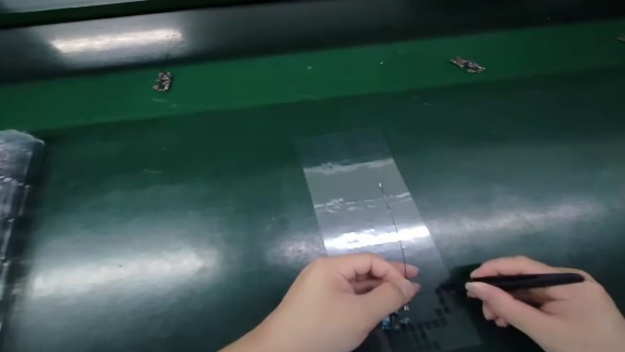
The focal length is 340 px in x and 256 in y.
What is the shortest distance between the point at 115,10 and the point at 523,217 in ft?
2.498

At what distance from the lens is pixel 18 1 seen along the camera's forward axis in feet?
1.915

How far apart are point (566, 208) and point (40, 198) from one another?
0.574 meters

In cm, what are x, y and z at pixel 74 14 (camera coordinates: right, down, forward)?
(-45.3, -39.6, 54.8)

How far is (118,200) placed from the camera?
1.312 feet

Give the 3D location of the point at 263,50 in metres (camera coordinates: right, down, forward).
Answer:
(-0.078, -0.260, 0.492)

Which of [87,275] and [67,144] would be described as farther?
[67,144]

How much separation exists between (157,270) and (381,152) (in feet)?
0.935

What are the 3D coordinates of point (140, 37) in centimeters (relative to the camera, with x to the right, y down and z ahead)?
(-29.1, -30.3, 50.7)

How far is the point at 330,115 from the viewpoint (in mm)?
437

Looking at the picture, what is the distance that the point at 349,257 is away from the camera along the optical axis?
1.068 feet

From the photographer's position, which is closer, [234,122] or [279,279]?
[279,279]

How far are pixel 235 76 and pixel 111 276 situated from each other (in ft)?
1.115

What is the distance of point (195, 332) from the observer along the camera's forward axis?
1.195 feet

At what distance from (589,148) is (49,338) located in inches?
24.12

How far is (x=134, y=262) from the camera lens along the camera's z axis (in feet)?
1.245

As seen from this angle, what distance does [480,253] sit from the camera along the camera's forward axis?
38.4 cm

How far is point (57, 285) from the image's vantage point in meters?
0.374

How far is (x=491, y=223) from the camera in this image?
1.289ft

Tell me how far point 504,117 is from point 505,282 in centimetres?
25.0
